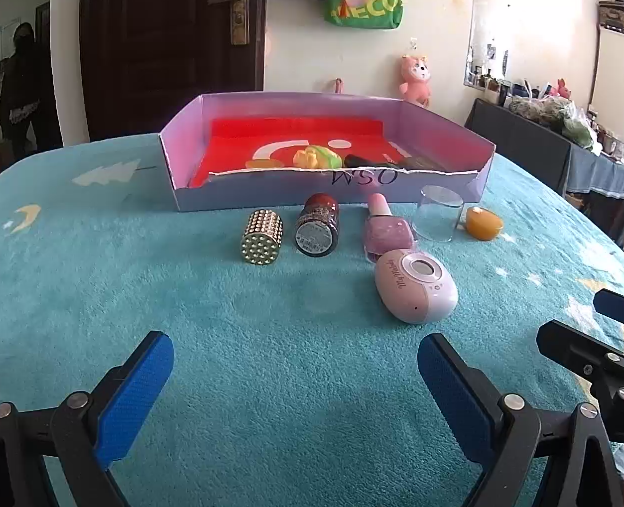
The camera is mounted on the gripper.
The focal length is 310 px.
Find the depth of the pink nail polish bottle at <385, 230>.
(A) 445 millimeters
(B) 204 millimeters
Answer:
(B) 204 millimeters
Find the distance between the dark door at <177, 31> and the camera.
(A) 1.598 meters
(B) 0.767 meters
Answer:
(B) 0.767 meters
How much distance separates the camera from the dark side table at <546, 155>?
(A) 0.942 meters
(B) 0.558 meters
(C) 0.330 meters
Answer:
(A) 0.942 meters
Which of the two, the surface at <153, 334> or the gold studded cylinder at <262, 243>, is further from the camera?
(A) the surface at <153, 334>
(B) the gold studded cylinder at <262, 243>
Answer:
(B) the gold studded cylinder at <262, 243>
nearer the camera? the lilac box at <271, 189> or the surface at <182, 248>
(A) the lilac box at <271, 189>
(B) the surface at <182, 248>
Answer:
(B) the surface at <182, 248>
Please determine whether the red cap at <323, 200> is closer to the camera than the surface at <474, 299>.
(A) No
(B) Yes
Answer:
(A) No
